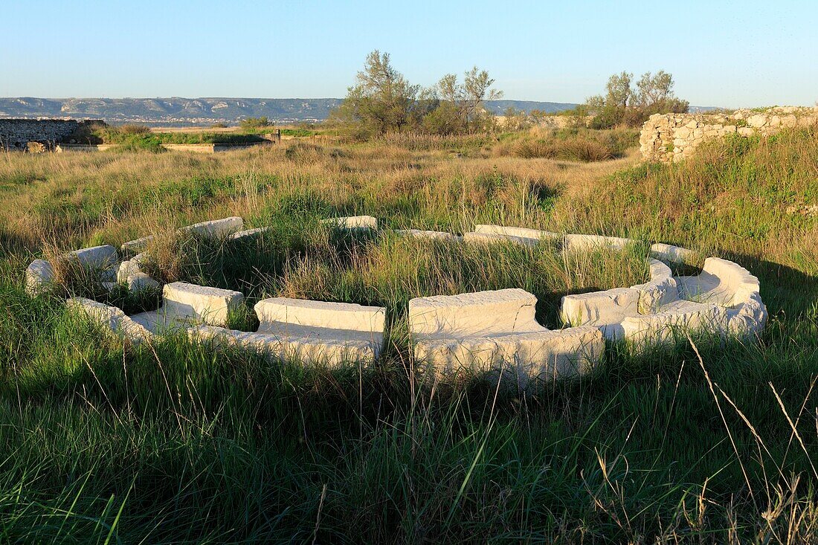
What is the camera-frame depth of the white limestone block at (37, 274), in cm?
486.3
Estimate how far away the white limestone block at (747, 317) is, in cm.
425.0
